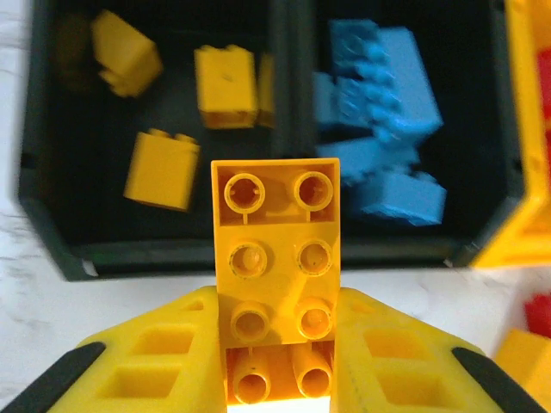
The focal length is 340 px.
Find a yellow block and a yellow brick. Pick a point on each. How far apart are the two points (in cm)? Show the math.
Yellow block: pixel (225, 70), depth ≈ 20.4 cm
Yellow brick: pixel (129, 56), depth ≈ 19.9 cm
Offset in the image plane ≈ 5.7 cm
Depth offset = 20.4 - 19.9 = 0.5 cm
Straight-line distance = sqrt(offset in the image plane^2 + depth offset^2) = sqrt(5.7^2 + 0.5^2) = 5.7 cm
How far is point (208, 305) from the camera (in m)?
0.081
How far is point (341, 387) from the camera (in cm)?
6.5
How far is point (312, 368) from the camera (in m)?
0.085
